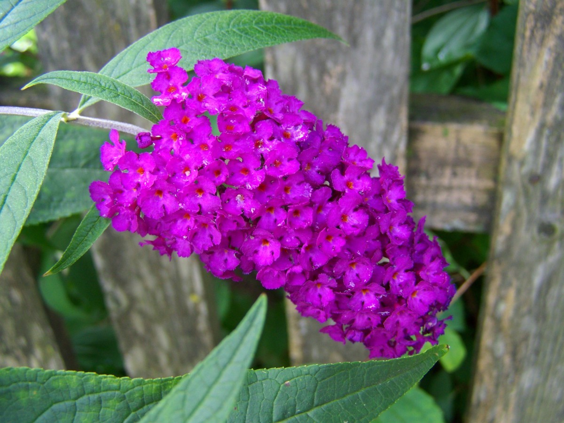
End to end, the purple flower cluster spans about 11.3 centimetres.
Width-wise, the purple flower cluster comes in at 5.3 centimetres.
